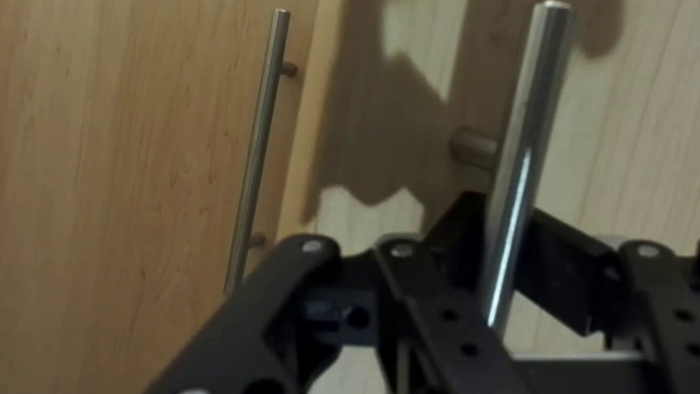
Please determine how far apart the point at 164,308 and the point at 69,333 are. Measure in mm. The distance separating the point at 164,308 and the point at 69,333 is roughly 106mm.
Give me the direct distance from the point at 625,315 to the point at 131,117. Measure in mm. The estimated distance from the point at 131,117 to the point at 625,315 is 452mm.
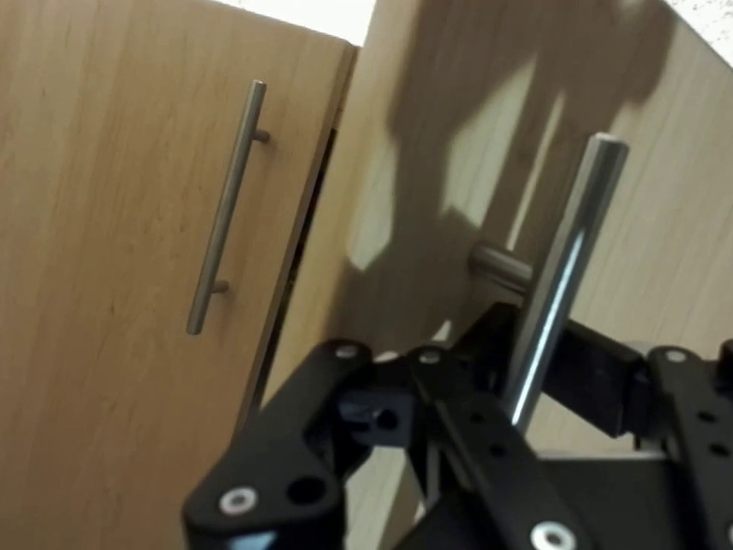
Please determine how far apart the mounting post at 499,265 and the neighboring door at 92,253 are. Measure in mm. The distance separating the mounting post at 499,265 and the neighboring door at 92,253 is roughly 461mm.
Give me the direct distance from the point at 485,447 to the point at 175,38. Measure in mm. The estimated distance from the point at 175,38 to the point at 485,447 is 473mm.
